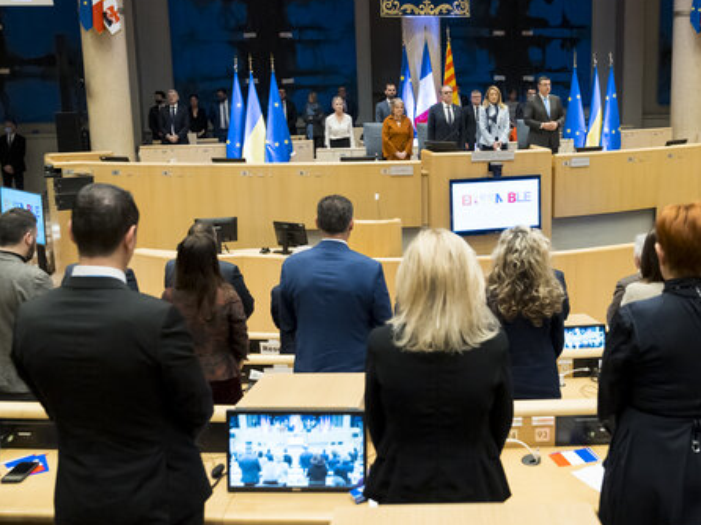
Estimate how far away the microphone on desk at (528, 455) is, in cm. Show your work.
Opposite edges: (505, 443), (541, 462)
Real size ≈ 14.7 cm
Size in pixels = sqrt((541 - 505)^2 + (462 - 443)^2) = 41 px
Focal length ≈ 840 px
Depth = focal length * real size / size in pixels = 840 * 14.7 / 41 = 301.2 cm
